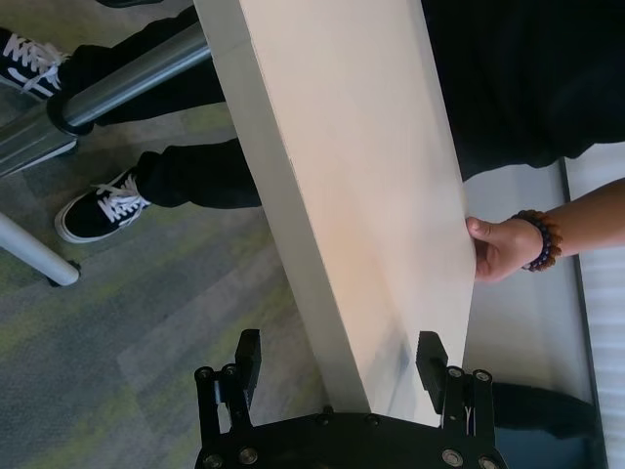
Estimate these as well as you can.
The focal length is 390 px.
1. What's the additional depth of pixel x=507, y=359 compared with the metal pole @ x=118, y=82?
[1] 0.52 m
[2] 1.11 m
[2] 1.11 m
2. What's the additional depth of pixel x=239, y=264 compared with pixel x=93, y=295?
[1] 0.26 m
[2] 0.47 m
[2] 0.47 m
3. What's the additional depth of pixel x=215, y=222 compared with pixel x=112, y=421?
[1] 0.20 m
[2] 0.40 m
[2] 0.40 m
